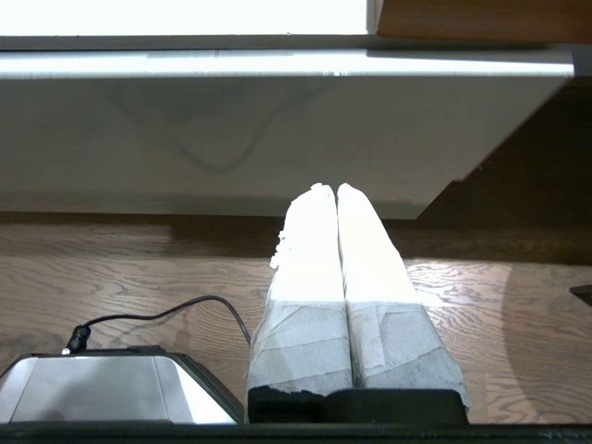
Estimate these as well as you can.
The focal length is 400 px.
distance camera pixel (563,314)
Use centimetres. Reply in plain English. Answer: Approximately 82.7 cm.
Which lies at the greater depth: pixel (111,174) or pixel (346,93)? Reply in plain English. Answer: The farther one is pixel (111,174).
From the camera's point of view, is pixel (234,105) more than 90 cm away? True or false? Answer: false
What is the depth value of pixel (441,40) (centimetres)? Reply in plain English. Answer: 32.1 cm.
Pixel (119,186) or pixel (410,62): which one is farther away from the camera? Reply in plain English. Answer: Pixel (119,186), I'd say.
